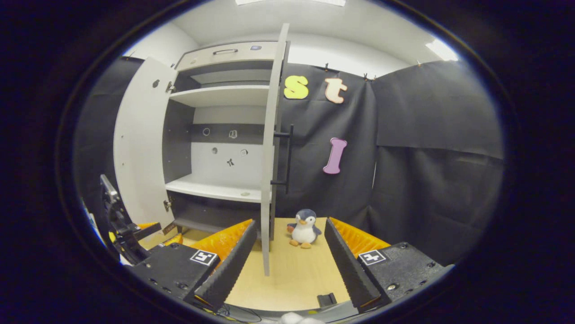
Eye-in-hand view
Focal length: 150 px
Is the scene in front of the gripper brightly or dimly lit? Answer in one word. Brightly
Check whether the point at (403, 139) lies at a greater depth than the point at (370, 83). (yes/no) No.
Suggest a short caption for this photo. Gripper facing a toy and open cabinet
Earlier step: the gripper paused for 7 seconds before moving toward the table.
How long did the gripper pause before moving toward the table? The gripper paused for 7 seconds.
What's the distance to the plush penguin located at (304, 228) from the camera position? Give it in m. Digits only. 0.651
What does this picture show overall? A wide-angle view shows a gripper reaching over a wooden surface toward a plush penguin, beside an open cabinet and dark curtains with colourful letters on them.
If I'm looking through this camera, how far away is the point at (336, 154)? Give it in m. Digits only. 0.968
